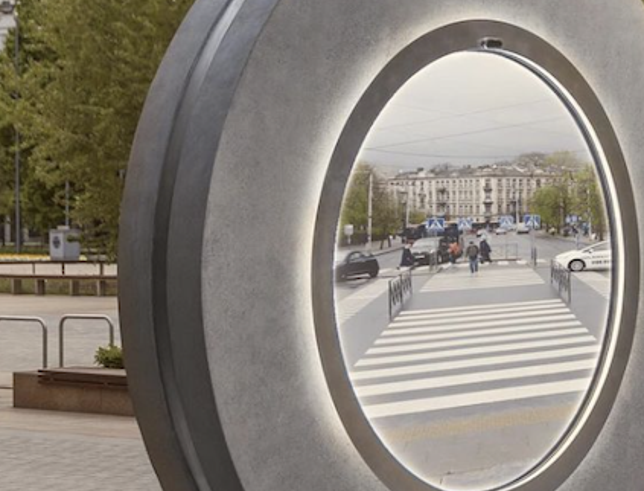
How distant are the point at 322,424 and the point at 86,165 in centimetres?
3157

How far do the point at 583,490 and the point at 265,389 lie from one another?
1.67m

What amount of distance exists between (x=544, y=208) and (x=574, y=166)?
23 centimetres

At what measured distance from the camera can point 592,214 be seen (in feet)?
26.7

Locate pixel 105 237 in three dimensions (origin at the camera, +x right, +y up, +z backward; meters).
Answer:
(-3.88, 0.15, -36.34)

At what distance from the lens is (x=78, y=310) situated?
117 ft

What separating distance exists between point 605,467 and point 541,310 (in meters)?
0.68

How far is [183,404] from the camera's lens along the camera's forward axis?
22.3 ft

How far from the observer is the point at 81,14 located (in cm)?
3790

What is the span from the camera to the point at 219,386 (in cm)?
670

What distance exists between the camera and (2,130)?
72.1m

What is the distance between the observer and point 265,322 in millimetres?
6887

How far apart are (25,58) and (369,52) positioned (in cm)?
7076

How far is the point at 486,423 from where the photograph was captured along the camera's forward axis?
7664mm

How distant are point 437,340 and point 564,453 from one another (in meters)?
0.71

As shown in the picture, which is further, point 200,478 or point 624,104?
point 624,104

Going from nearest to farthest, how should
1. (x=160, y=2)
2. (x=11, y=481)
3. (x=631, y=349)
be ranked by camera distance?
(x=631, y=349) < (x=11, y=481) < (x=160, y=2)

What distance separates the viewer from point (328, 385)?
705 cm

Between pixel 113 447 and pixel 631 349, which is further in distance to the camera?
pixel 113 447

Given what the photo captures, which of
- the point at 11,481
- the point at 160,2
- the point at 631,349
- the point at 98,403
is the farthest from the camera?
the point at 160,2

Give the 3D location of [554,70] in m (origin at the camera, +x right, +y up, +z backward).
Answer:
(0.92, 0.69, -7.91)

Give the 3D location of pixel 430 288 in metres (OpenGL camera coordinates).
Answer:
(0.42, -0.17, -7.75)

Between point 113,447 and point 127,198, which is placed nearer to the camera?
point 127,198
